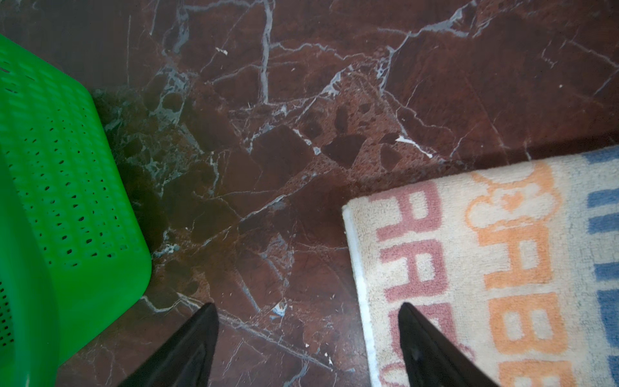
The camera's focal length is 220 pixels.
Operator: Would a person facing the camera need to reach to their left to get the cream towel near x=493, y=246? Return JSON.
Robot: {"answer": "yes"}
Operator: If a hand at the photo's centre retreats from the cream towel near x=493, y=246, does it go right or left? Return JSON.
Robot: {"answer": "left"}
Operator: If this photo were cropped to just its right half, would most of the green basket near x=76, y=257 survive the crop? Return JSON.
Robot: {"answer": "no"}
